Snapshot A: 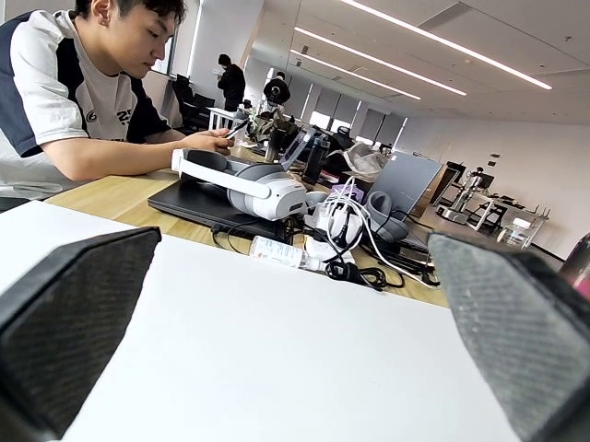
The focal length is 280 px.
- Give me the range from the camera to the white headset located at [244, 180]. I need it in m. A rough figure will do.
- 0.52 m
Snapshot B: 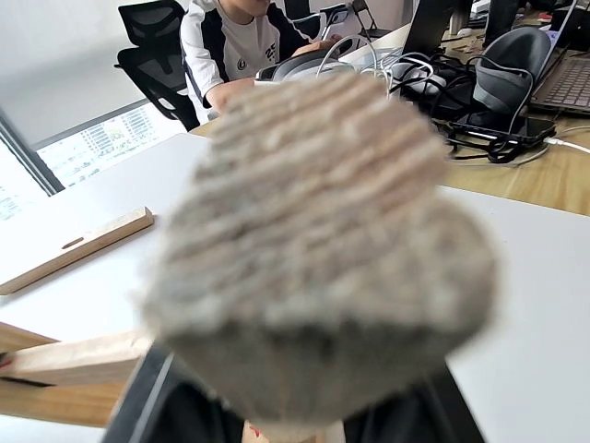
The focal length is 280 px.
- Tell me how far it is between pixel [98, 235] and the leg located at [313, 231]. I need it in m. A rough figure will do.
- 0.47 m
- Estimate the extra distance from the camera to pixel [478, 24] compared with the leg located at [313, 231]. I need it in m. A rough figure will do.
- 0.95 m
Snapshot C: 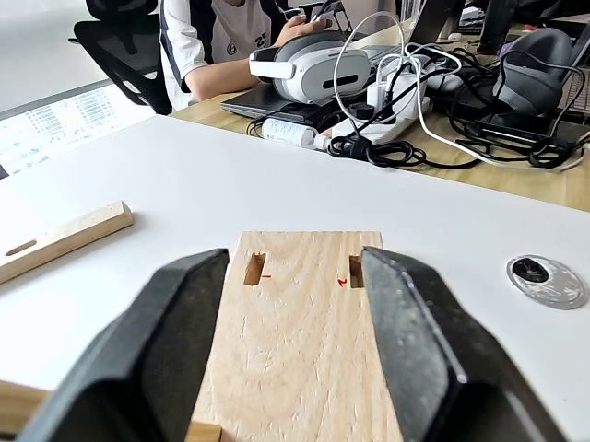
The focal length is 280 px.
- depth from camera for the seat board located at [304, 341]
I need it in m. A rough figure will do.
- 0.16 m
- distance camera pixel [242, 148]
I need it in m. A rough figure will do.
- 0.43 m
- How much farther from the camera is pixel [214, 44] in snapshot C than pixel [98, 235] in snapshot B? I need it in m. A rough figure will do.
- 0.39 m
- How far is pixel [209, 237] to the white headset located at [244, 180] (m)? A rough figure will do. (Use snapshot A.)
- 0.13 m
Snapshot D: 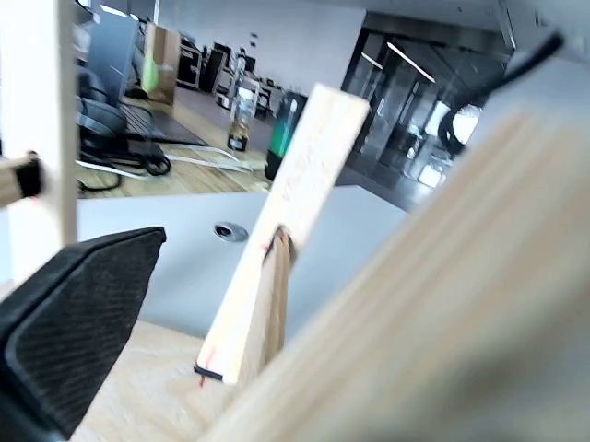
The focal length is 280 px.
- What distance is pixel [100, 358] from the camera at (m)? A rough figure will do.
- 0.06 m
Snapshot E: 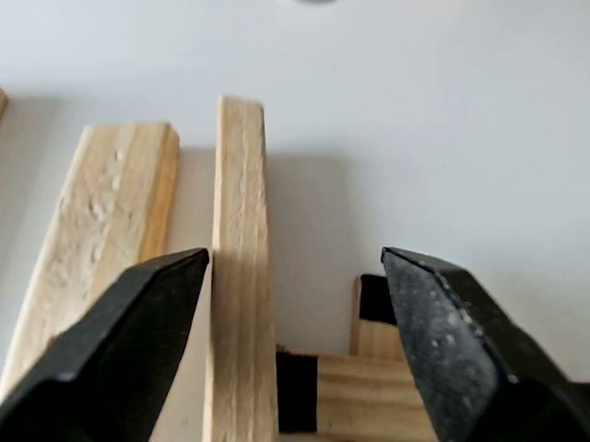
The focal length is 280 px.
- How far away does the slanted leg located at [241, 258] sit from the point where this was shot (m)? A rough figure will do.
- 0.10 m
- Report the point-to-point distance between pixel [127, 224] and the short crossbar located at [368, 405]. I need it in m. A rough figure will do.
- 0.12 m
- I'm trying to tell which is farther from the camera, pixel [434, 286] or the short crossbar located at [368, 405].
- the short crossbar located at [368, 405]
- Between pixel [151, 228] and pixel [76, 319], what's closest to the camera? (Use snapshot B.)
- pixel [76, 319]
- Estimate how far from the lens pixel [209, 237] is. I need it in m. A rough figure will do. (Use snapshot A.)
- 0.48 m
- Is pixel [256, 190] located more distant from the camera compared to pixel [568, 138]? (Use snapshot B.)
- no
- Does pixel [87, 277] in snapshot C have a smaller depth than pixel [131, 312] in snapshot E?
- no
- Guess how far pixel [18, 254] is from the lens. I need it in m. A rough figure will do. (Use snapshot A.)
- 0.30 m
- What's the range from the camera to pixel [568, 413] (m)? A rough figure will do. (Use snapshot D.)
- 0.05 m
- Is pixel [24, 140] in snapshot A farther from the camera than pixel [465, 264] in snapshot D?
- yes
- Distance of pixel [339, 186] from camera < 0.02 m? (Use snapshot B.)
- no
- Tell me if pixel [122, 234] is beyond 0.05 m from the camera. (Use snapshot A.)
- yes
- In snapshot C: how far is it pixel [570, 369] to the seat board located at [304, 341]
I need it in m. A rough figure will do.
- 0.16 m
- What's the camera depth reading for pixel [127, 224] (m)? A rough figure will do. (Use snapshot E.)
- 0.11 m
